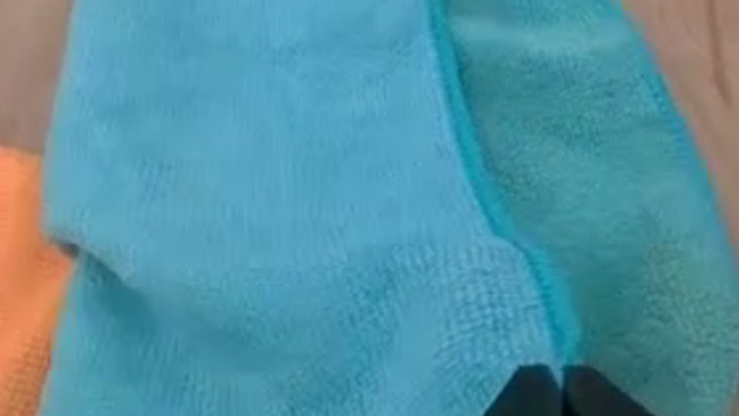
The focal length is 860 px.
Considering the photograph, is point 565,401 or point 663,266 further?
point 663,266

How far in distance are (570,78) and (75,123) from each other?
0.438 feet

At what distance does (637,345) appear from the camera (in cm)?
18.9

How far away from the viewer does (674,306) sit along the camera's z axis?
0.193 meters

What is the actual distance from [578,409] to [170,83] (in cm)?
18.0

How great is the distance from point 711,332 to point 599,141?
0.063m

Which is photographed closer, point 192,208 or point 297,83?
point 192,208

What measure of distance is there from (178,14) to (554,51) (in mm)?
108

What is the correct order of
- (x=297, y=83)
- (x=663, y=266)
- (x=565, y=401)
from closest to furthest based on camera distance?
1. (x=565, y=401)
2. (x=663, y=266)
3. (x=297, y=83)

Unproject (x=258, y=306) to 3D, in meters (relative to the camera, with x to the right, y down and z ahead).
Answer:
(-0.023, 0.021, 0.186)

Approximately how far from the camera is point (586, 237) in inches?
8.21

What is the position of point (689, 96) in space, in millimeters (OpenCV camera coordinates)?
(93, -32, 241)

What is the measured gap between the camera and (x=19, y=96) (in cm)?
27.8

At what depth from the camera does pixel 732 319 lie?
0.190 metres

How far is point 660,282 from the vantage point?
0.647 ft

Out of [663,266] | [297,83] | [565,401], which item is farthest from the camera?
[297,83]

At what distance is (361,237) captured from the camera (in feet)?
0.626

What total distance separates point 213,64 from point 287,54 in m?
0.021

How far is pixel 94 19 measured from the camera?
0.259 metres

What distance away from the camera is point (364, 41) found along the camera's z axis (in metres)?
0.238

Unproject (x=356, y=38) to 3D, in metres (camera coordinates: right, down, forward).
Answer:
(-0.003, -0.046, 0.240)

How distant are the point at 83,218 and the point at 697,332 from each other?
0.148 metres
